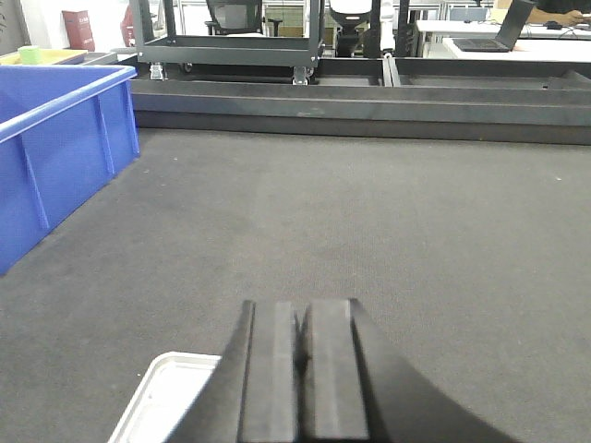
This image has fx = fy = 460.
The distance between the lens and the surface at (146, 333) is 19 inches.
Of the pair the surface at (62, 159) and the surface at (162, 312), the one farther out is the surface at (62, 159).
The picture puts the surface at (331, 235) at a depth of 26 inches.
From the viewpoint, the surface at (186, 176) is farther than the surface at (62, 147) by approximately 6 inches.
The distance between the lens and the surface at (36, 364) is 18 inches.
